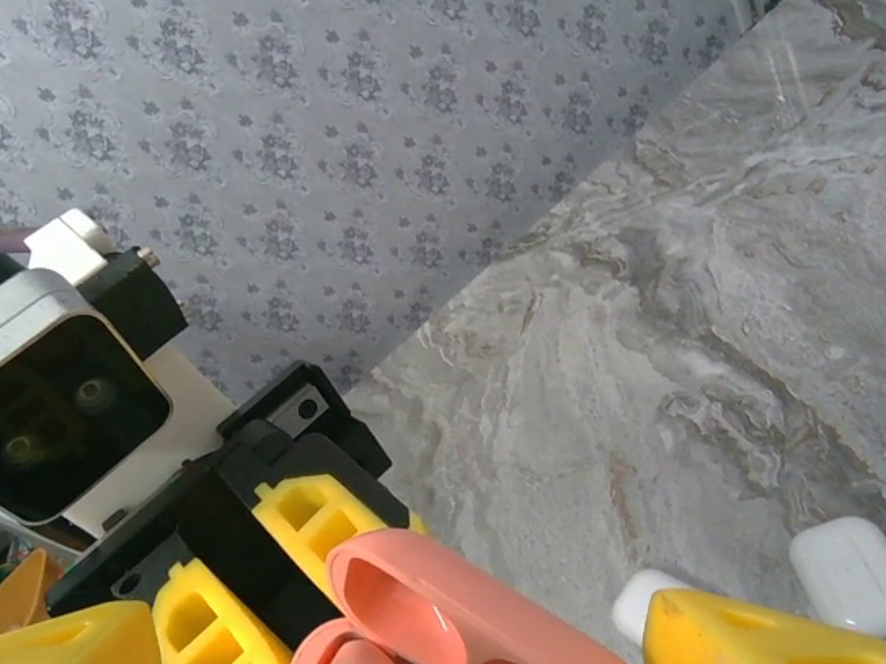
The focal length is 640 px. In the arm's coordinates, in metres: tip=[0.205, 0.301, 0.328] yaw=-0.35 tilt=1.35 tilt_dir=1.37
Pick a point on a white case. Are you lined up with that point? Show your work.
White case: pixel (852, 576)
Spot straight below the gripper: (448, 660)
Error right in the image ≈ 0.076 m
Error up in the image ≈ 0.125 m
Image right, in the arm's axes = (cos(yaw), sin(yaw)) = (cos(-0.35), sin(-0.35)) = (0.939, -0.343)
Image up, in the arm's axes = (-sin(yaw), cos(yaw)) = (0.343, 0.939)
Move = error right * image right + error up * image up = 0.076 * (0.939, -0.343) + 0.125 * (0.343, 0.939) = (0.114, 0.091) m
Goal = tip + move = (0.205, 0.301) + (0.114, 0.091) = (0.319, 0.392) m
Length of the move = sqrt(0.114^2 + 0.091^2) = 0.146 m
Lined up (within 0.02 m)? 0.146 >= 0.02, so no
